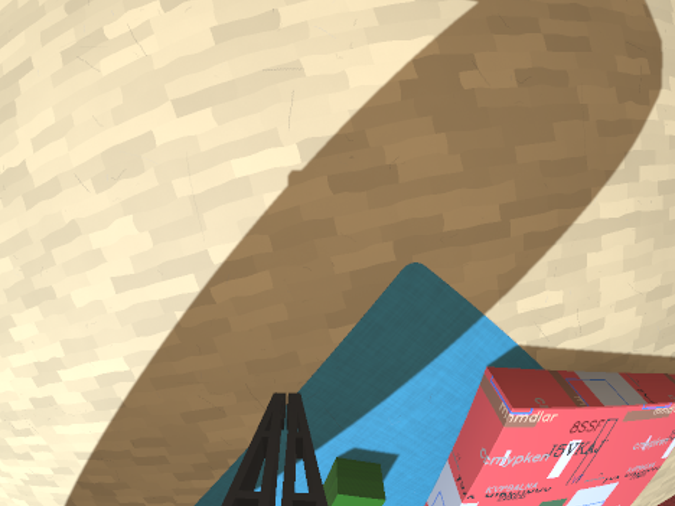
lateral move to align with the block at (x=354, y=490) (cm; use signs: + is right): 3.8
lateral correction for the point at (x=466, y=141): right
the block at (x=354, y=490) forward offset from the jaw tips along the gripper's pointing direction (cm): 2.5
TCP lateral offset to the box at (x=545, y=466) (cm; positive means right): 16.3
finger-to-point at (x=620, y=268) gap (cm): 22.1
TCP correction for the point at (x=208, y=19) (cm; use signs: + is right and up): (-3.9, 17.0)
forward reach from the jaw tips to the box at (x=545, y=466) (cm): 0.9
